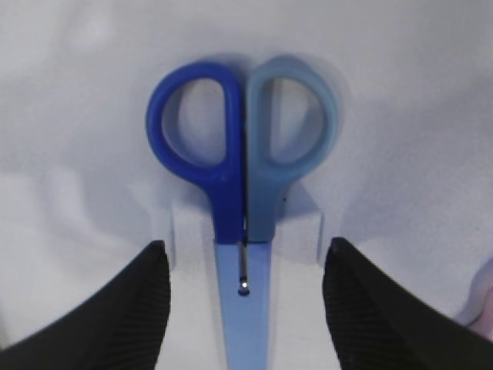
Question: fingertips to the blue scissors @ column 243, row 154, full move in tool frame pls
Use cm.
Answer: That's 0 centimeters left, 3 centimeters up and 0 centimeters forward.

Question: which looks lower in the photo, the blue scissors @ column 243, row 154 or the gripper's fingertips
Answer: In the photo, the gripper's fingertips appear lower than the blue scissors @ column 243, row 154.

